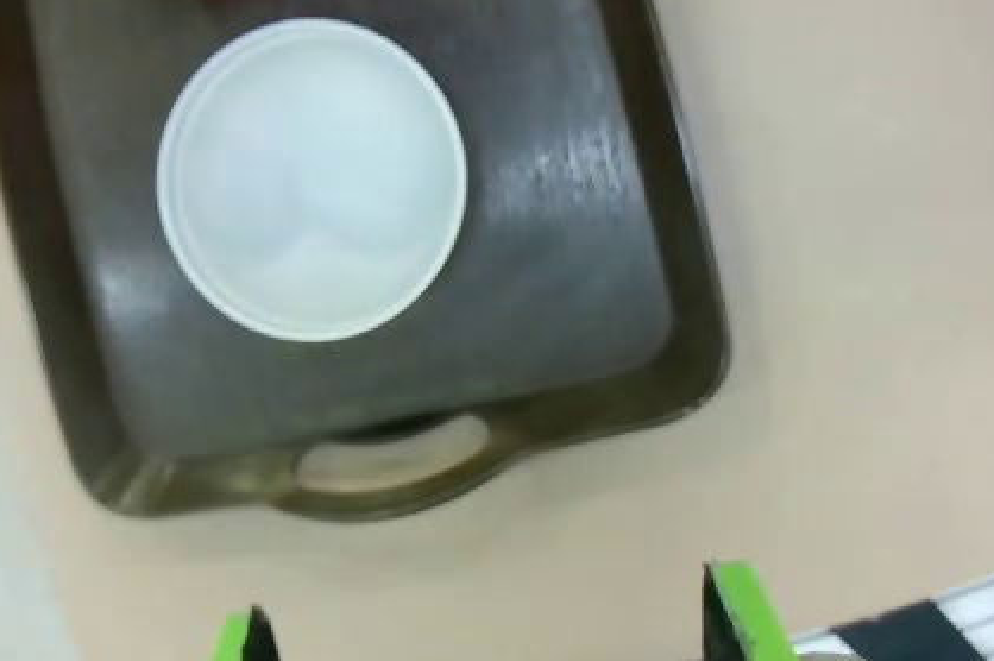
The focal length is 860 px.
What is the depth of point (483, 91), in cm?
33.7
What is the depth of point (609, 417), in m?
0.326
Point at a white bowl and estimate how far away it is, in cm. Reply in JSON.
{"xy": [307, 150], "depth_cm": 34.4}
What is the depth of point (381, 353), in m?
0.355
